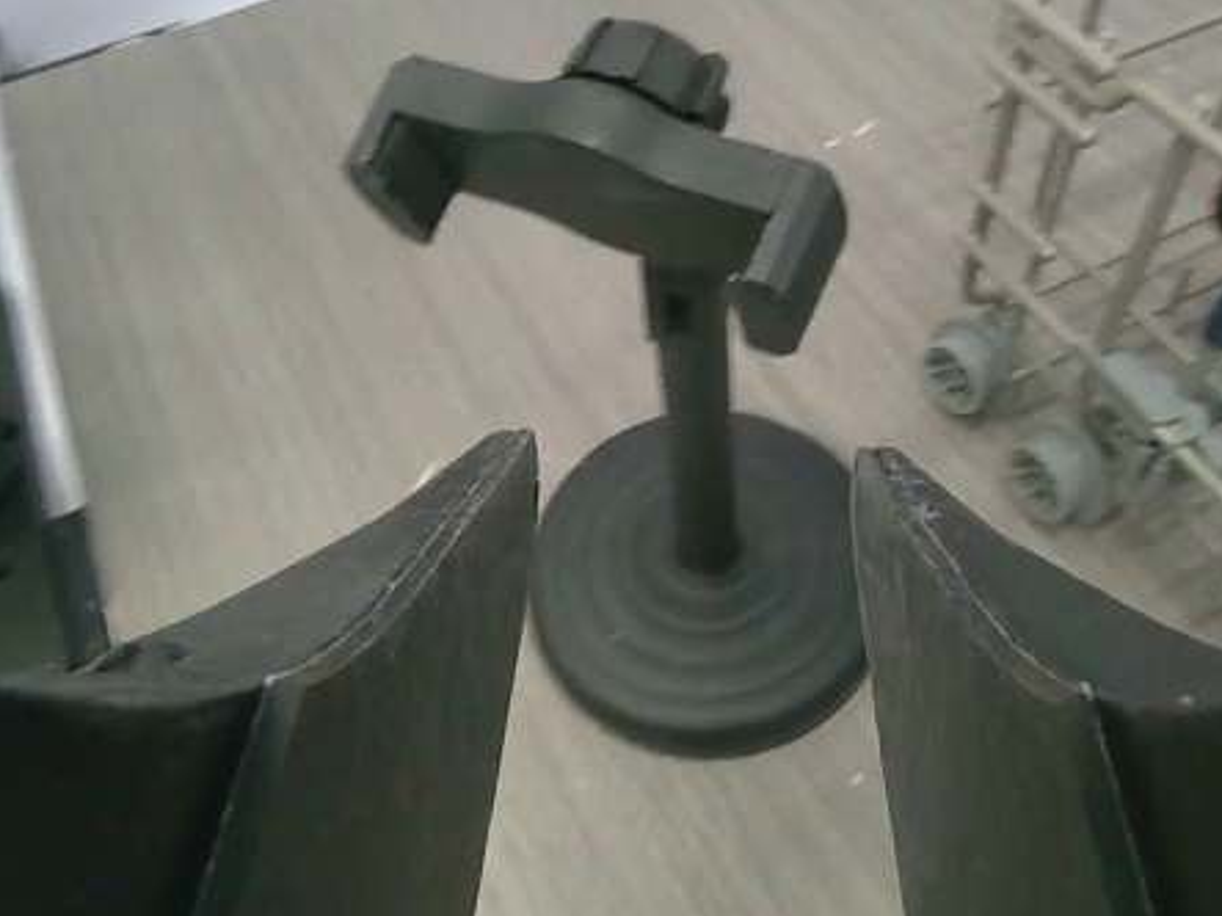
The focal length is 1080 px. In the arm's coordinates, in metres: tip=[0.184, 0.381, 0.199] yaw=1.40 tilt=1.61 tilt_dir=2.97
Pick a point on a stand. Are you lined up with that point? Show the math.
Stand: pixel (699, 611)
Going straight down, the gripper lands at: (716, 875)
Gap right in the image: about -0.005 m
Gap up in the image: about 0.068 m
Image right, in the arm's axes = (cos(yaw), sin(yaw)) = (cos(1.40), sin(1.40)) = (0.170, 0.985)
Image up, in the arm's axes = (-sin(yaw), cos(yaw)) = (-0.985, 0.170)
Move = gap right * image right + gap up * image up = -0.005 * (0.170, 0.985) + 0.068 * (-0.985, 0.170) = (-0.068, 0.007) m
New position = tip + move = (0.184, 0.381) + (-0.068, 0.007) = (0.116, 0.388) m
Length of the move = sqrt((-0.068)^2 + 0.007^2) = 0.068 m
Lined up (within 0.02 m)? 0.068 >= 0.02, so no
